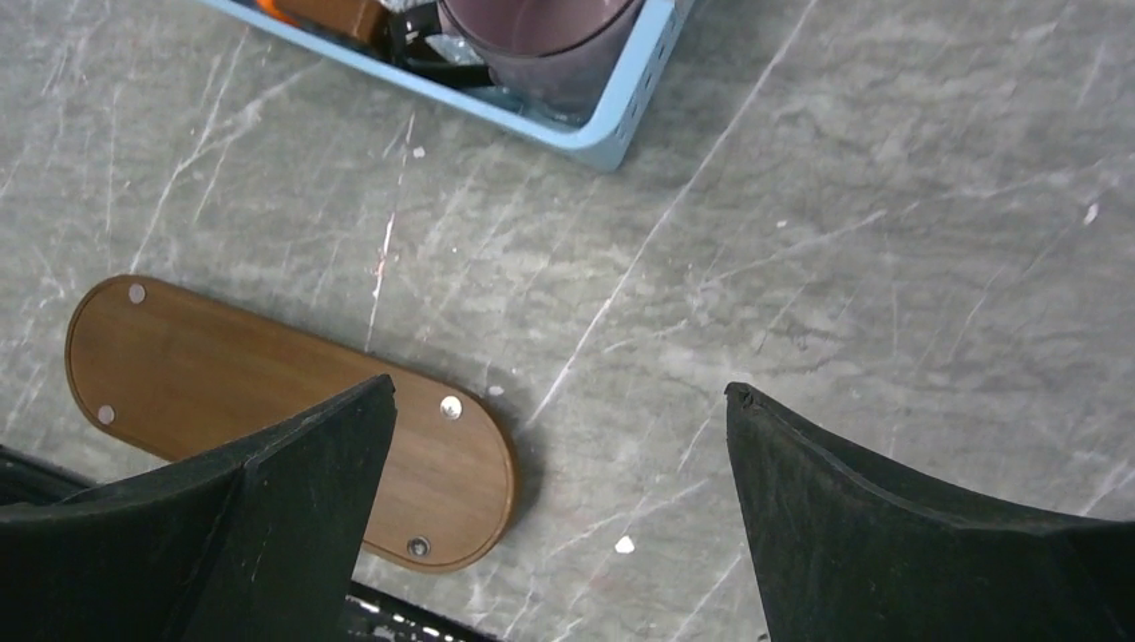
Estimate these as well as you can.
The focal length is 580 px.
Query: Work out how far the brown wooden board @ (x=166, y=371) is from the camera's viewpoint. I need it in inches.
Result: around 13.5 in
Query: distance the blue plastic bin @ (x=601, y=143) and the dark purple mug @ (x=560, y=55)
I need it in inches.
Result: around 1.5 in
